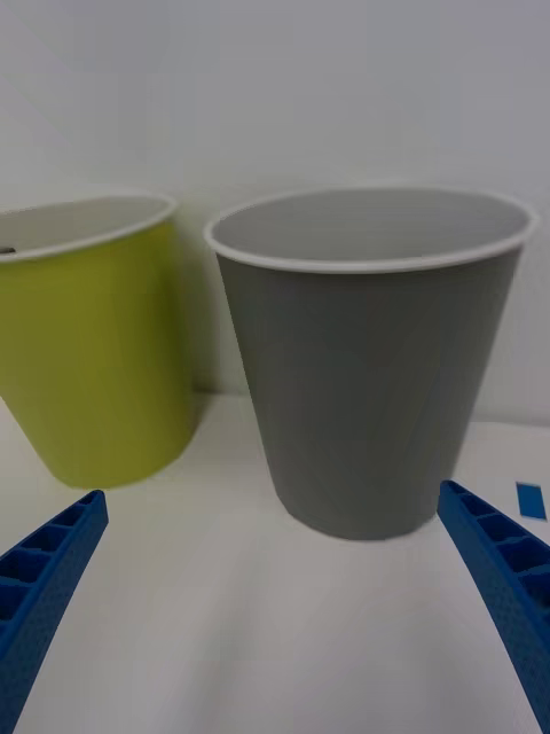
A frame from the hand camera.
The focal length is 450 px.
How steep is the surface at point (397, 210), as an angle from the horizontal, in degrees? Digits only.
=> 73
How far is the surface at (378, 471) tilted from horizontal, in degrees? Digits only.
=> 88
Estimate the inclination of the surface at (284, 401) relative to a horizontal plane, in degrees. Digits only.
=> 83
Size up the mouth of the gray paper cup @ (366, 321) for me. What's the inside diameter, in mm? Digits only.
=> 175
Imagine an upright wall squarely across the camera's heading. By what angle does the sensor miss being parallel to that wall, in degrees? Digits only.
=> 31
